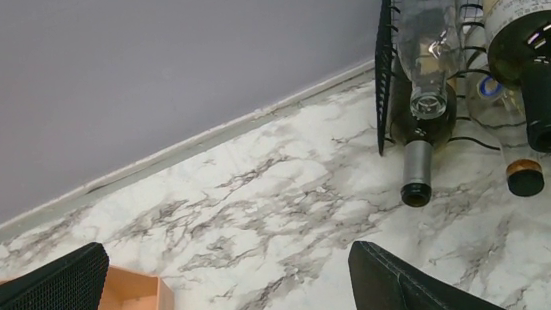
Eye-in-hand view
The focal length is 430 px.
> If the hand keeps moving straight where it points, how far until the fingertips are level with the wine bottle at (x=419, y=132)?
10.5 inches.
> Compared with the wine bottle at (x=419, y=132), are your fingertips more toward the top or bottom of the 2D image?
Bottom.
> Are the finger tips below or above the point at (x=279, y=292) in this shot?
Above.
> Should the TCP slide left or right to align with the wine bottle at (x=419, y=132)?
Right.
